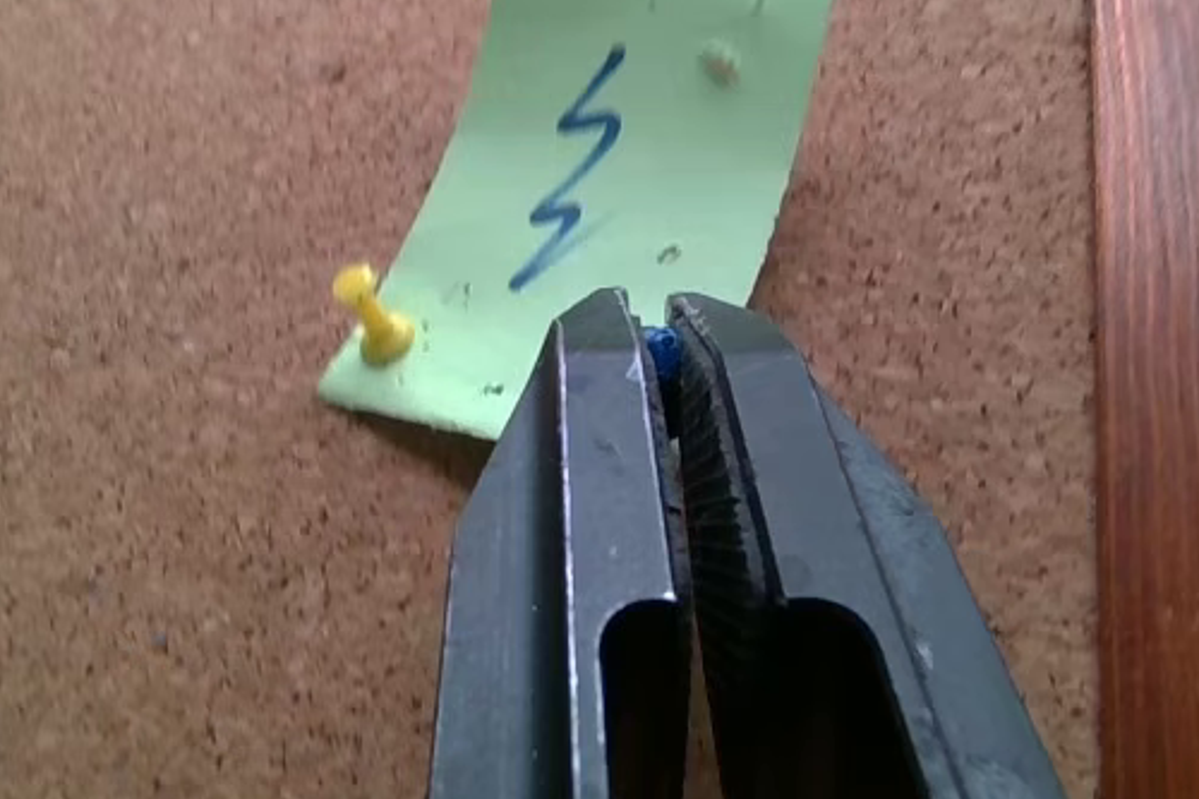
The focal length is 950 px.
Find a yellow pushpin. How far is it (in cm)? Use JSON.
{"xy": [365, 315], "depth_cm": 12.1}
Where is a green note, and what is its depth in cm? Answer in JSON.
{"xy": [622, 164], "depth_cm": 13.1}
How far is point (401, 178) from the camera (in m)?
0.146
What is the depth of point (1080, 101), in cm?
12.9
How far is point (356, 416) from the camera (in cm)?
12.1
